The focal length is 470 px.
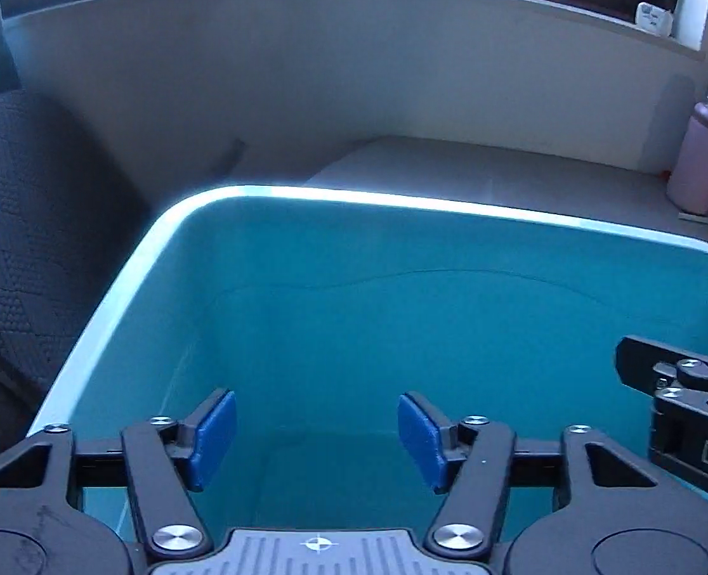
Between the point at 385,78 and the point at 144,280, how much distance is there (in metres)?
0.555

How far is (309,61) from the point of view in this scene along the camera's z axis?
618 mm

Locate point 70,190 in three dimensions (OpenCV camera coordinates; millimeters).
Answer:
(-430, -149, 626)

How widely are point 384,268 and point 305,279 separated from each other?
1.59 inches

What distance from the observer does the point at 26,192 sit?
1.781 feet

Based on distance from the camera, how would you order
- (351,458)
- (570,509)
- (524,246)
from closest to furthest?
(570,509) < (524,246) < (351,458)

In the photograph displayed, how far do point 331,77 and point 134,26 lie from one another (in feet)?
1.012

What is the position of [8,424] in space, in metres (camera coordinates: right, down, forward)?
(-0.439, 0.178, 0.475)

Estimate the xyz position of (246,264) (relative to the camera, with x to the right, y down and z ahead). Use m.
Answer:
(-0.054, -0.012, 0.234)

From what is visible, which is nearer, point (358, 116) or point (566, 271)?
point (566, 271)

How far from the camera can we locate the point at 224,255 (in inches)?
9.02

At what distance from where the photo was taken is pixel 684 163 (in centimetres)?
58.0

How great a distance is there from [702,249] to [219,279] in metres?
0.261

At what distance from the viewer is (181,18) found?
1.873 feet

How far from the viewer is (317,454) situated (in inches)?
12.29

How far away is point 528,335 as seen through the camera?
0.797ft

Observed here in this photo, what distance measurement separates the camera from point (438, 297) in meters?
0.240

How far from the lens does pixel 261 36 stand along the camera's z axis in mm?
593

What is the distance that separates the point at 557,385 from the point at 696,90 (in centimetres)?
66.3

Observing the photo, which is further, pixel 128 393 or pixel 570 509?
pixel 128 393

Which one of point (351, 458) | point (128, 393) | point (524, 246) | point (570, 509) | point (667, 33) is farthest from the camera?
point (667, 33)

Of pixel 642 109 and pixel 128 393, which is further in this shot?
pixel 642 109

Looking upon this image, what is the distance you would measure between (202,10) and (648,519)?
71.0 centimetres
